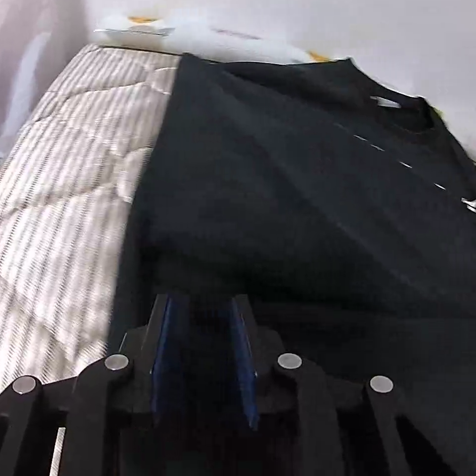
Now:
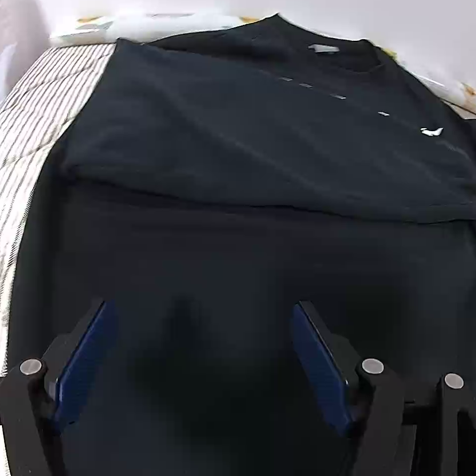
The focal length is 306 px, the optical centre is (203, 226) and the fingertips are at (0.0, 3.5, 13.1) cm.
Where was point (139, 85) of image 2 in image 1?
[227, 127]
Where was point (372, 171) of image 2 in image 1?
[443, 258]
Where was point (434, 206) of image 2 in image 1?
out of view
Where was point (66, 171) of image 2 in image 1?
[157, 240]
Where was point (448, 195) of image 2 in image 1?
out of view
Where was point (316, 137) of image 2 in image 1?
[401, 217]
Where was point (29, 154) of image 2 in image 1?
[82, 193]
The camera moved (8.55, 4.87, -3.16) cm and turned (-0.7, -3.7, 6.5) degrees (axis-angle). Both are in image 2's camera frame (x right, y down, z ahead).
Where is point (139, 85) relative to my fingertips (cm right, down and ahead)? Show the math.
Match in image 1: (227, 127)
Lens distortion: too large to triangulate
Estimated depth ≈ 26.2 cm
Right of the camera ≈ -6.0 cm
Down from the camera ≈ -13.4 cm
Offset = (right, down, depth) - fingertips = (-6.0, -13.4, 26.2) - (0.0, 3.5, 13.1) = (-6.0, -16.9, 13.1) cm
Between the fingers? no
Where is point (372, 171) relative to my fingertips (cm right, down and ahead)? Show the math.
Match in image 1: (443, 258)
Lens distortion: too large to triangulate
Estimated depth ≈ 23.2 cm
Right of the camera ≈ 14.6 cm
Down from the camera ≈ -4.8 cm
Offset = (right, down, depth) - fingertips = (14.6, -4.8, 23.2) - (0.0, 3.5, 13.1) = (14.6, -8.3, 10.1) cm
Between the fingers? no
